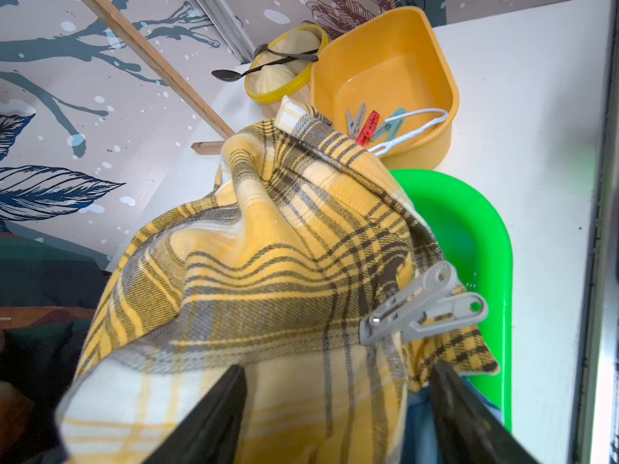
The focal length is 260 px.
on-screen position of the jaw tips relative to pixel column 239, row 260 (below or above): below
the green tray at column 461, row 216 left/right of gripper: right
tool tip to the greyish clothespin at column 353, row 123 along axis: 0.340 m
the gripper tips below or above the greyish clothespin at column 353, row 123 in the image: below
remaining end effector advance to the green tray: 0.099 m
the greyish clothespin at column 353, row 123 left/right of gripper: right
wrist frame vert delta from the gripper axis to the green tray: up: 0.014 m
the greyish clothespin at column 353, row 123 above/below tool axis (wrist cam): up: 0.043 m
